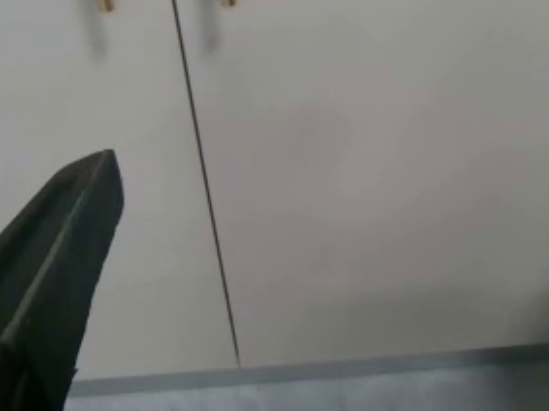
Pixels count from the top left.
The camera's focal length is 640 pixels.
For this photo, is the spot at (396, 68) or the spot at (101, 313) closer to the camera?
The spot at (396, 68) sits closer.

Does the spot at (540, 39) fall at a range of less than 1 m from the camera? Return a boolean.
true

Give me the range from the camera to the spot at (505, 158). Answer in metres. Roughly is fine.
Looks like 0.55 m.

Relative to the camera, is the spot at (330, 196) farther off than the spot at (528, 390)? Return a boolean.
false

Can you tell how far the spot at (70, 134) is from the camera? Answer in metres. Roughly is fine.
I'd estimate 0.51 m.

Between the spot at (70, 134) and the spot at (101, 313), what's the distance? Answer in metres. Roughly is fine.
Roughly 0.23 m.

